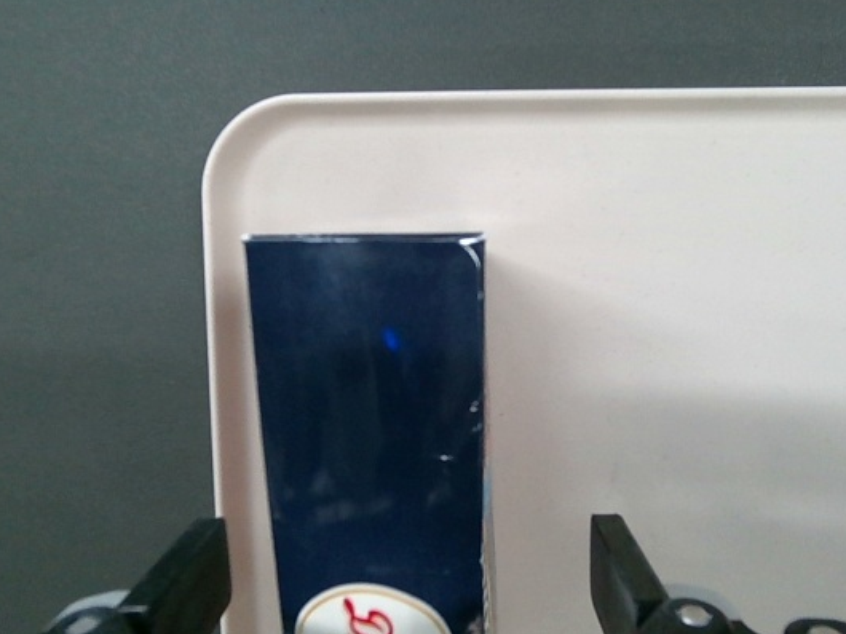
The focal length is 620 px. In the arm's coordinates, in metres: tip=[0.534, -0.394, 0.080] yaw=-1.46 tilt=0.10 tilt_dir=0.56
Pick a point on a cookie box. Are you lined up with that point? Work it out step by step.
Cookie box: at (367, 438)
Going straight down, the gripper lands at: (406, 509)
Gap right in the image ≈ -0.010 m
Gap up in the image ≈ 0.020 m
Image right, in the arm's axes = (cos(yaw), sin(yaw)) = (cos(-1.46), sin(-1.46)) = (0.111, -0.994)
Image up, in the arm's axes = (-sin(yaw), cos(yaw)) = (0.994, 0.111)
Move = gap right × image right + gap up × image up = -0.010 × (0.111, -0.994) + 0.020 × (0.994, 0.111) = (0.019, 0.012) m
New position = tip + move = (0.534, -0.394) + (0.019, 0.012) = (0.553, -0.382) m
Length of the move = √(0.019² + 0.012²) = 0.022 m
Lined up (within 0.02 m)? 0.022 ≥ 0.02, so no
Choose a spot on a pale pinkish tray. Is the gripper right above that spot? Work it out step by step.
Pale pinkish tray: at (701, 326)
Going straight down, the gripper lands at: (406, 509)
Gap right in the image ≈ 0.097 m
Gap up in the image ≈ 0.045 m
Image right, in the arm's axes = (cos(yaw), sin(yaw)) = (cos(-1.46), sin(-1.46)) = (0.111, -0.994)
Image up, in the arm's axes = (-sin(yaw), cos(yaw)) = (0.994, 0.111)
Move = gap right × image right + gap up × image up = 0.097 × (0.111, -0.994) + 0.045 × (0.994, 0.111) = (0.055, -0.091) m
New position = tip + move = (0.534, -0.394) + (0.055, -0.091) = (0.589, -0.485) m
Length of the move = √(0.055² + (-0.091)²) = 0.106 m
Lined up (within 0.02 m)? 0.106 ≥ 0.02, so no
